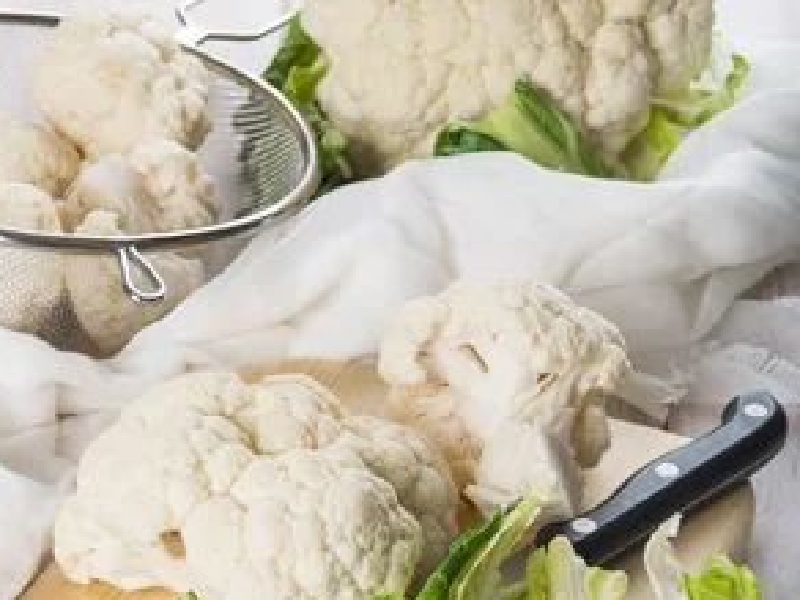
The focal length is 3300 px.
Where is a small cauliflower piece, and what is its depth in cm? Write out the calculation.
Position in the image: (261, 510)
Opposite edges: (78, 478), (450, 541)
Apparent span = √((450 - 78)² + (541 - 478)²) = 377 px
Actual span ≈ 11.1 cm
Distance = focal length × actual span / apparent span = 3300 × 11.1 / 377 = 97.2 cm
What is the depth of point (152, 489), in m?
0.968
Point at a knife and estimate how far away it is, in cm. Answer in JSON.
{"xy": [617, 519], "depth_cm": 101.1}
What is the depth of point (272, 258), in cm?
111.7
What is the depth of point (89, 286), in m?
1.099
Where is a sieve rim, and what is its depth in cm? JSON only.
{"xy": [26, 234], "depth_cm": 106.4}
